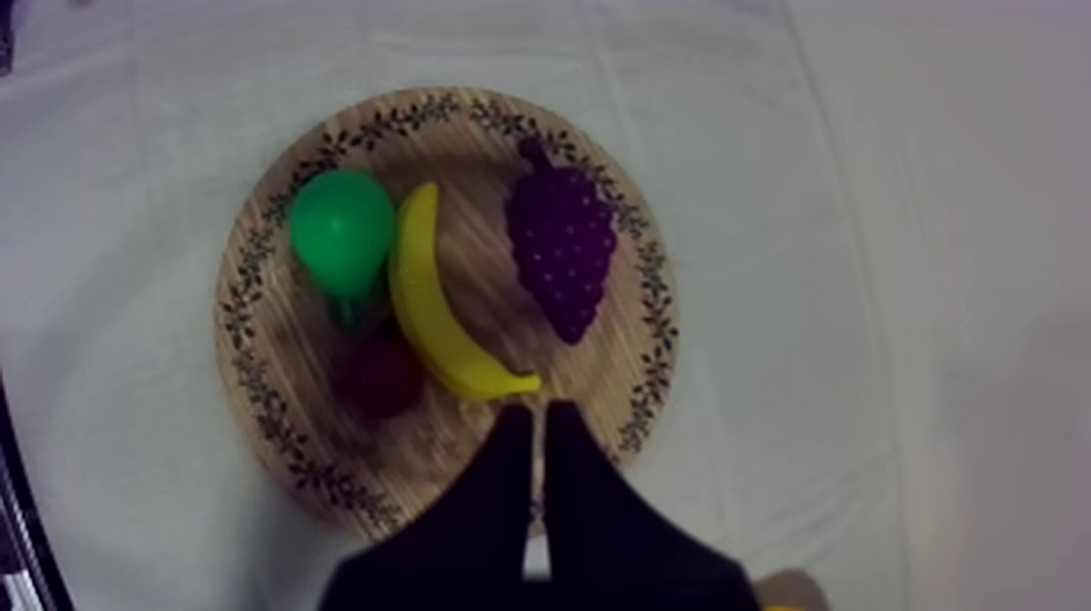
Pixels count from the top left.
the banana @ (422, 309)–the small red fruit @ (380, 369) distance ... 4.3 centimeters
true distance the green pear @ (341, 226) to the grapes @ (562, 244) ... 13.0 centimeters
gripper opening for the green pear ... 6.1 centimeters
